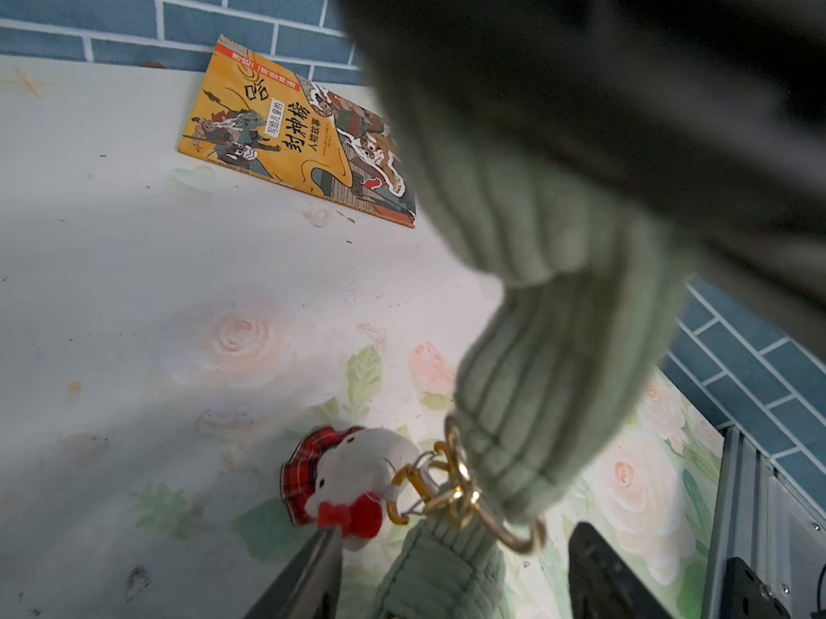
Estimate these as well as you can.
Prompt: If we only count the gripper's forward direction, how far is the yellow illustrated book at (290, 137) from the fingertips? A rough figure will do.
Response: 36 cm

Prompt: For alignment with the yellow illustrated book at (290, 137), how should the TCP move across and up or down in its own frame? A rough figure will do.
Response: 17 cm to the left / 7 cm up

